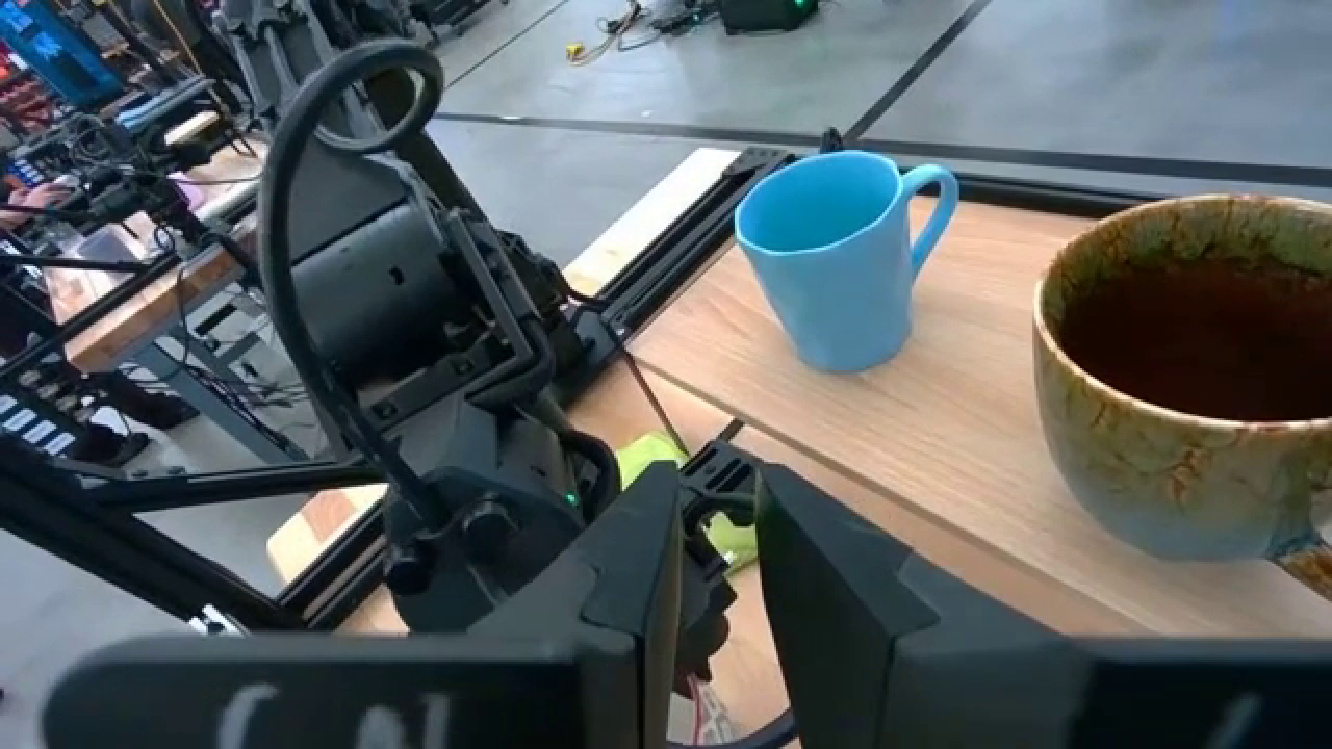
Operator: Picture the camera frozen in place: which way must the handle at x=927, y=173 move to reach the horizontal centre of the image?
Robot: left
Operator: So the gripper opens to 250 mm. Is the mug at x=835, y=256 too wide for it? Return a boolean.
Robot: False
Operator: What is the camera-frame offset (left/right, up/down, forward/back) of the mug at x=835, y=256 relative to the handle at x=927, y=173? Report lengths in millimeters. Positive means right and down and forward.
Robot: -54, 48, -24
